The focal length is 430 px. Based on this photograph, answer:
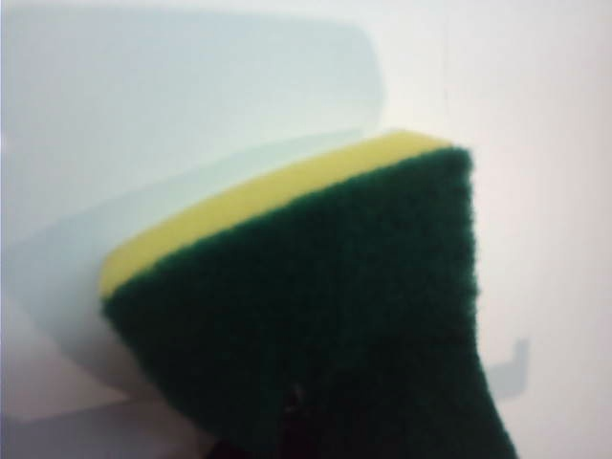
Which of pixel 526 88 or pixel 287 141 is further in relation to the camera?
pixel 526 88

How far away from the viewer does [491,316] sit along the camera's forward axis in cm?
13.1

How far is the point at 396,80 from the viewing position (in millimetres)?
109

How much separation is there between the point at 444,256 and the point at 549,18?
3.28 inches

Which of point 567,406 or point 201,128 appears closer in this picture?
point 201,128

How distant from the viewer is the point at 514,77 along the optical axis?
0.122m

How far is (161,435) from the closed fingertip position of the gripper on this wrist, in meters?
0.029

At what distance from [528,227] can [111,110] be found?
4.57 inches

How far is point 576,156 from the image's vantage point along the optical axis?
134 millimetres

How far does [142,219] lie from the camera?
0.093 meters

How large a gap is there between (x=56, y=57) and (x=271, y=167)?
0.047m

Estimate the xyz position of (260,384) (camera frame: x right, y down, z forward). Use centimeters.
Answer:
(-1.0, 2.7, 7.7)

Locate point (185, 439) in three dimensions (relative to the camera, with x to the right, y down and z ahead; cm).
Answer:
(-3.1, 5.0, 10.4)

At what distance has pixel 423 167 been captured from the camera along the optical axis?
87 mm

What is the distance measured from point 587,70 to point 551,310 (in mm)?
75

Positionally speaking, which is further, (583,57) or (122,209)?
(583,57)

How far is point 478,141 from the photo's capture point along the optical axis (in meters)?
0.121

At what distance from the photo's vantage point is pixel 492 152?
0.403ft

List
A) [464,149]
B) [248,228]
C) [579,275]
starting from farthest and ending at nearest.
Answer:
[579,275], [464,149], [248,228]

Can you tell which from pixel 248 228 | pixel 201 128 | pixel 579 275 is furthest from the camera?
pixel 579 275

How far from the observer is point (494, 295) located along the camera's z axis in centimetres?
13.0

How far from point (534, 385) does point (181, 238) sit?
12.6 cm

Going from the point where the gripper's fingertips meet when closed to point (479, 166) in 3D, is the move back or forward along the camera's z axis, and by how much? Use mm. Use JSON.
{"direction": "forward", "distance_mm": 27}

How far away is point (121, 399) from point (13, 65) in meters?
0.072

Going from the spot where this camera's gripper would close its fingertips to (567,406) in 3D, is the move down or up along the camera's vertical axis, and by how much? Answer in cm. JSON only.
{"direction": "down", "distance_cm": 2.2}

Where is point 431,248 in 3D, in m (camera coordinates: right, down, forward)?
(0.024, 0.004, 0.088)

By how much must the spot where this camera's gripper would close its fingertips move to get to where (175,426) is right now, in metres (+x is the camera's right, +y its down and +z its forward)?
(-0.023, 0.008, 0.008)
